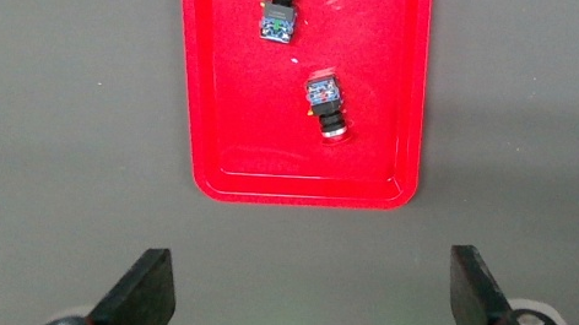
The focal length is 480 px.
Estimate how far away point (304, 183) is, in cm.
57.8
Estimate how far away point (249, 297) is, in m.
0.635
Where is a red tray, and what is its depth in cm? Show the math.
Pixel: (261, 151)
Opposite edges: (186, 55), (426, 60)
Size in pixels = √((426 - 186)² + (60 - 55)²) = 240 px
Actual size ≈ 26.5 cm
Distance = focal length × actual size / size in pixels = 480 × 26.5 / 240 = 53.0 cm
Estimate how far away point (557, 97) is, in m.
0.545
